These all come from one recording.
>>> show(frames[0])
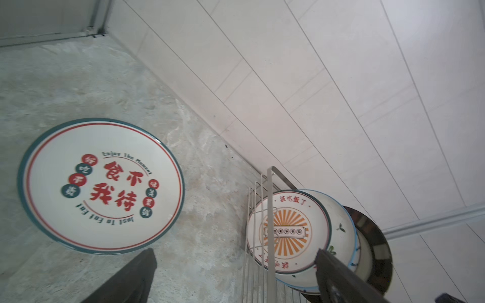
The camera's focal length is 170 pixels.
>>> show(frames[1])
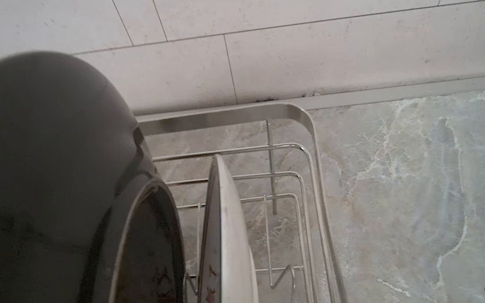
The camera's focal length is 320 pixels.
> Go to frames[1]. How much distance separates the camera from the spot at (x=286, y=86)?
398 mm
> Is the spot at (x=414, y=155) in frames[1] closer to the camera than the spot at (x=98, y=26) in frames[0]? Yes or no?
yes
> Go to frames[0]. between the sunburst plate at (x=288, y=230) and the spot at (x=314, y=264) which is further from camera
the sunburst plate at (x=288, y=230)
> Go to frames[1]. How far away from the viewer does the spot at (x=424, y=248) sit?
262 mm
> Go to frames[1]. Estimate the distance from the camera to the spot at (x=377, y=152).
322 mm
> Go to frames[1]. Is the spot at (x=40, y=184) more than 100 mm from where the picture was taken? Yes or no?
no
